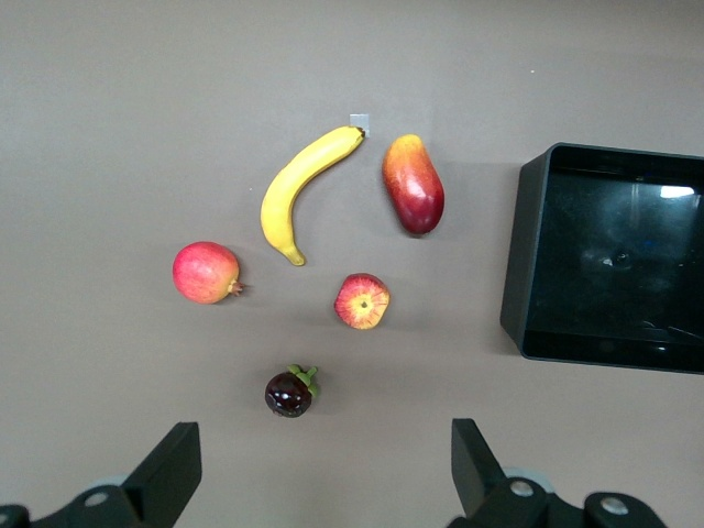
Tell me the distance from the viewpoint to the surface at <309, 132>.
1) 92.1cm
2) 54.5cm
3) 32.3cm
2
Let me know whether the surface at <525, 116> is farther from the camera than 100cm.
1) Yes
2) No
2
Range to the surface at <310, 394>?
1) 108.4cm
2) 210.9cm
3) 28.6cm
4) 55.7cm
4
